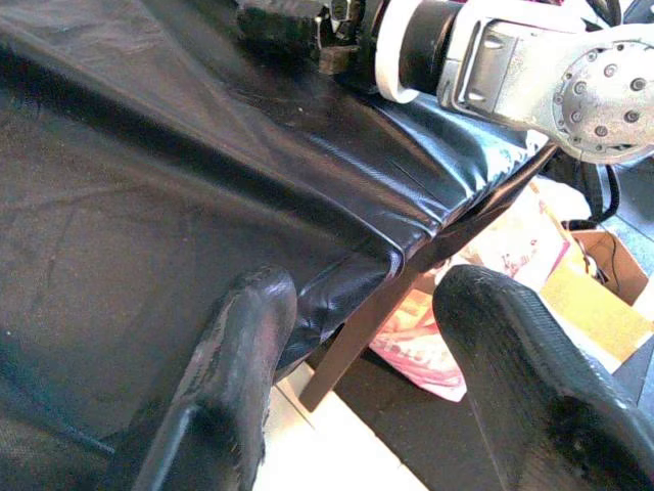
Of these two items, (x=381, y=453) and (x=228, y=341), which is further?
(x=381, y=453)

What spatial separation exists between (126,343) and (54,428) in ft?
0.082

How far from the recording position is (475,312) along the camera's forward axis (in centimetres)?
8.3

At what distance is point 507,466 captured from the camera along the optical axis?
70 mm

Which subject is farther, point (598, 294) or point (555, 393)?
point (598, 294)

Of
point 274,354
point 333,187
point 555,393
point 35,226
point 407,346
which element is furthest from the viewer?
point 407,346

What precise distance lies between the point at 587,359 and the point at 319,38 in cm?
20.7

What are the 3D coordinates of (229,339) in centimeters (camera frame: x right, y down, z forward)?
(-1.7, 1.5, 6.8)

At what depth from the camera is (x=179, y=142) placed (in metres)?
0.153

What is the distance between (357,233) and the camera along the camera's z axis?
0.492 ft

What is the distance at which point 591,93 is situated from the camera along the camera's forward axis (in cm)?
18.6

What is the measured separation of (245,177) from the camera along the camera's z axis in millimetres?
154

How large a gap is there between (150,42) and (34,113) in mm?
65

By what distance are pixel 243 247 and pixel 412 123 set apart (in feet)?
0.459

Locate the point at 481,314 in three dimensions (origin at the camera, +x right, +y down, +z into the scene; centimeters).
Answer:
(2.9, 1.3, 8.0)

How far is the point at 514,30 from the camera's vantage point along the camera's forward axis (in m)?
0.196

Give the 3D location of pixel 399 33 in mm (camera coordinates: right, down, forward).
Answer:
(35, -111, 216)

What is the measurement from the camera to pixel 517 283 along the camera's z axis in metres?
0.080

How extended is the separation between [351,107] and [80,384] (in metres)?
0.176

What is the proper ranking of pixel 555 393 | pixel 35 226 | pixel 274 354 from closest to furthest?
1. pixel 555 393
2. pixel 274 354
3. pixel 35 226

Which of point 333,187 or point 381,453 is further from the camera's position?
point 381,453

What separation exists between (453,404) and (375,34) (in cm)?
77.8

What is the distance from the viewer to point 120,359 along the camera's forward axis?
108 mm
